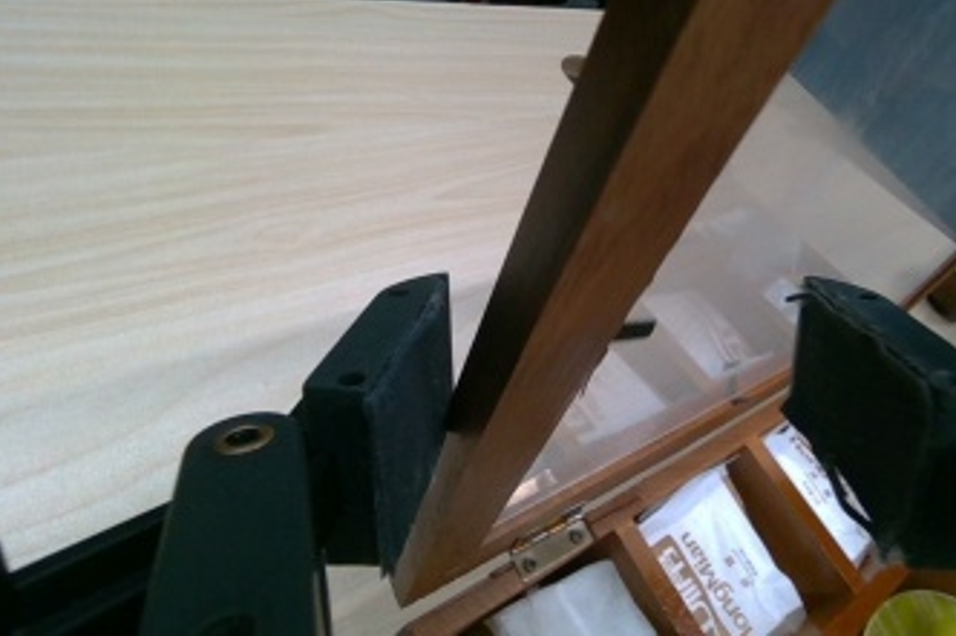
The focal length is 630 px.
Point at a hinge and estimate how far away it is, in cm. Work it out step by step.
Pixel: (557, 542)
Endpoints: (517, 565), (588, 527)
Size in the image = sqrt((588 - 517)**2 + (565 - 527)**2) = 81 px
True size ~ 2.3 cm
Depth = focal length * true size / size in the image = 630 * 2.3 / 81 = 17.9 cm
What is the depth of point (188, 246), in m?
0.238
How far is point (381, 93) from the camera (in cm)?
33.8
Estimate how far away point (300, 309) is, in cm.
24.0
